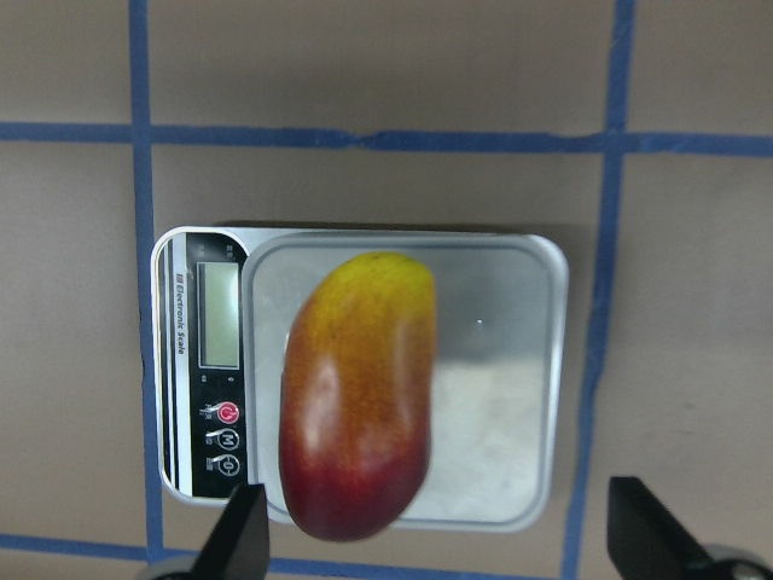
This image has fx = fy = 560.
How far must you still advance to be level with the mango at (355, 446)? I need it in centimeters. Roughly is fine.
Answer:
5 cm.
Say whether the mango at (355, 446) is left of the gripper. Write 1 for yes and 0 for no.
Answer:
1
